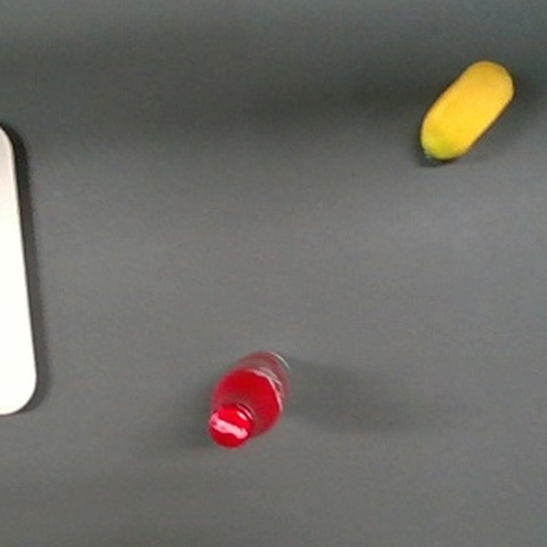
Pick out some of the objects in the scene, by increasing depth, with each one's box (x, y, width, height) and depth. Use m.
- red bottle: [207, 352, 83, 96]; 0.484 m
- yellow mango: [420, 61, 94, 101]; 0.546 m

